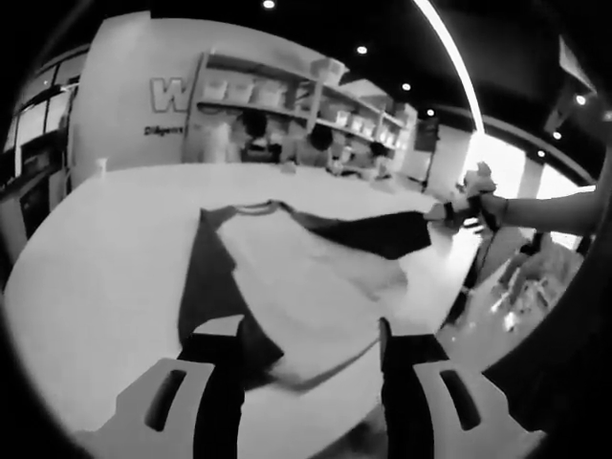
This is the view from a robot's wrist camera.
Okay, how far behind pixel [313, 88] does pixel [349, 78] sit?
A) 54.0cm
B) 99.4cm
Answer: A)
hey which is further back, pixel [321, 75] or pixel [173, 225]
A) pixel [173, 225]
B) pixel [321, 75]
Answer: B)
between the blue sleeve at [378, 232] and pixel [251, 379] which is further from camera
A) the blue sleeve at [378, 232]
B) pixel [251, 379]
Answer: A)
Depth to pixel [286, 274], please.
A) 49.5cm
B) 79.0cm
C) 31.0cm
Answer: C)
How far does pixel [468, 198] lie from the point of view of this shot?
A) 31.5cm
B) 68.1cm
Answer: A)
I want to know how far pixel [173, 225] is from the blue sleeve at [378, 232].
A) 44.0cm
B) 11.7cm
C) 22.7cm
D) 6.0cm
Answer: A)
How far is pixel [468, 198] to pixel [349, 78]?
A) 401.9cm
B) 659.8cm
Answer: A)
